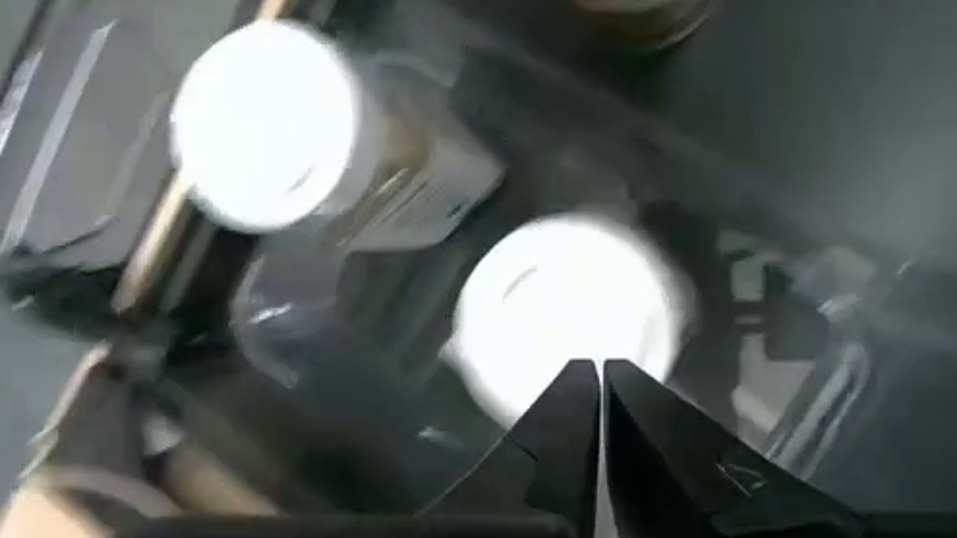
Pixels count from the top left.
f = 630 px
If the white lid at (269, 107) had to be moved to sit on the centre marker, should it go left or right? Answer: right
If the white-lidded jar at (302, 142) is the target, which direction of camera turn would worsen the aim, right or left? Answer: right
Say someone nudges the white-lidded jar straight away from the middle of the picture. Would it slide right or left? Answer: left
